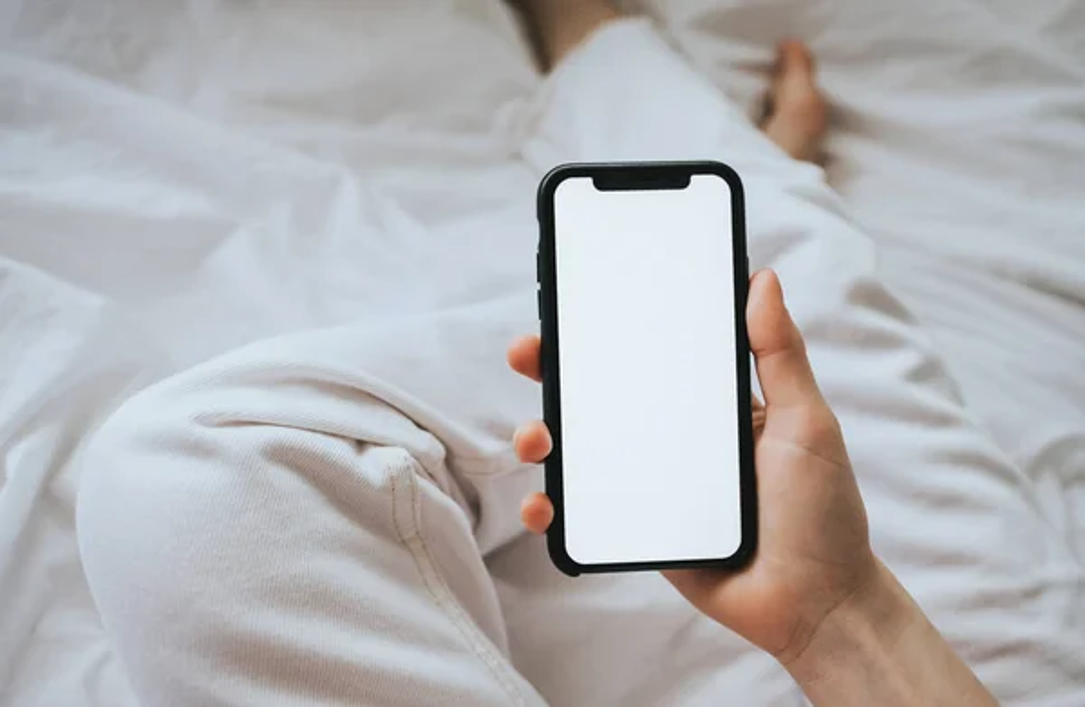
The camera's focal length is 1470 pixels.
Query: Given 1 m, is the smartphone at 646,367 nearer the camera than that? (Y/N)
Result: Y.
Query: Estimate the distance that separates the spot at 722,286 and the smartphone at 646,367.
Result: Around 4.1 cm, point to point.
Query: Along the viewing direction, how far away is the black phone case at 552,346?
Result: Maybe 53.2 cm.
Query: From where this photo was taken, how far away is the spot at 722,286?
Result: It's about 53.5 cm away.
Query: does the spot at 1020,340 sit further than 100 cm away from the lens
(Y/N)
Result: N.
